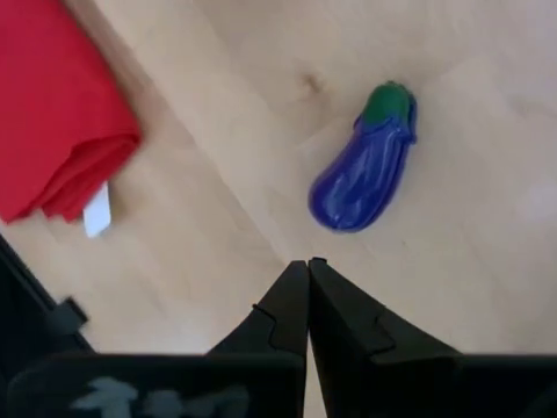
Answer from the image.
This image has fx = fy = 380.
- Which object, the spot at x=414, y=186 or the spot at x=325, y=267, has more distance to the camera?
[A] the spot at x=414, y=186 [B] the spot at x=325, y=267
- [A]
- If you measured from the camera, would the spot at x=238, y=122 or the dark purple eggplant at x=366, y=174 be closer?
[A] the spot at x=238, y=122 [B] the dark purple eggplant at x=366, y=174
- [B]
- How far into the scene is the spot at x=432, y=218, counting from the camera?
[A] 0.191 m [B] 0.121 m
- [A]
- Is the spot at x=89, y=295 set back farther from the camera than the spot at x=532, y=193?
[A] No [B] Yes
- [B]
- How far does the camera sit from the spot at x=76, y=214?
[A] 0.128 m [B] 0.245 m [C] 0.468 m
- [B]
- what's the real distance the spot at x=414, y=186 to the dark purple eggplant at x=366, y=174
[A] 0.018 m [B] 0.037 m [C] 0.076 m
- [B]
